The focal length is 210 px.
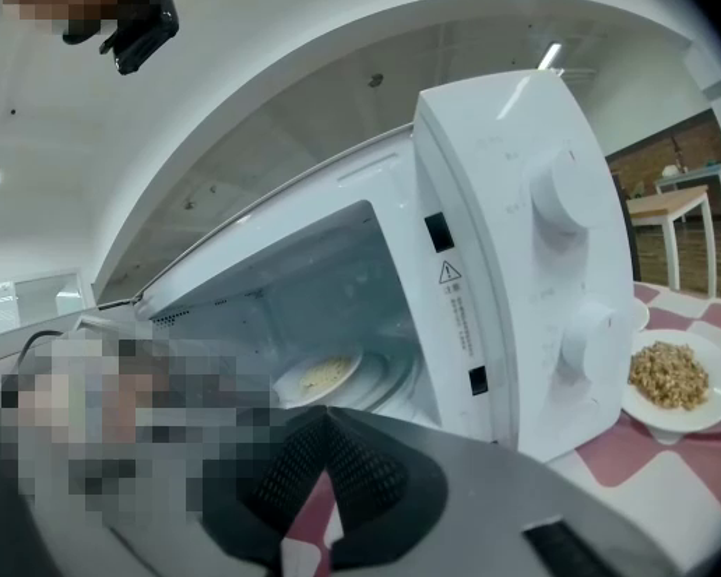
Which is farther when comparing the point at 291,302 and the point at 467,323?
the point at 291,302

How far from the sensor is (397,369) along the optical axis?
0.819 ft

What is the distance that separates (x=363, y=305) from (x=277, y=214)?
280 millimetres

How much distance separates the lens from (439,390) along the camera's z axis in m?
0.132

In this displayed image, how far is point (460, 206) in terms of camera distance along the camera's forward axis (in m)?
0.099

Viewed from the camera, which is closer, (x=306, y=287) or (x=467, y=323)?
(x=467, y=323)

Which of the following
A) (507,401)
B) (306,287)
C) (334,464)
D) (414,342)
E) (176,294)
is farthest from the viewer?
(306,287)

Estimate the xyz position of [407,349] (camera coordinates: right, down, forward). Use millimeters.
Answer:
(67, 85, 289)

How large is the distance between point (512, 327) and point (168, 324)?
33.2cm

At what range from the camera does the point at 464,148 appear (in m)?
0.081

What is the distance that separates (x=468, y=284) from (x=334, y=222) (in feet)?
0.295

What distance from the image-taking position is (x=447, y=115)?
0.259 feet

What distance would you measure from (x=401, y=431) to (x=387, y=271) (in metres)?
0.313

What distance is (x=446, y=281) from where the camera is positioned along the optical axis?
12.1cm

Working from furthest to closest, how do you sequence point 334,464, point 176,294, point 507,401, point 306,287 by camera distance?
point 306,287
point 176,294
point 507,401
point 334,464

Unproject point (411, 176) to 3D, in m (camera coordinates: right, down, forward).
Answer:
(0.030, -0.064, 0.115)

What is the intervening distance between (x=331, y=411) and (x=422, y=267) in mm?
92

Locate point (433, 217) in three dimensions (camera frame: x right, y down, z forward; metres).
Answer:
(0.042, -0.040, 0.117)

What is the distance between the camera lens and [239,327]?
1.108 feet

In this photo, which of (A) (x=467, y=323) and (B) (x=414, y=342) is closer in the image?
(A) (x=467, y=323)

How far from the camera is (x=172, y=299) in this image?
6.19 inches

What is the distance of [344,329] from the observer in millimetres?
405

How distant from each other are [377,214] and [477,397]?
136 millimetres
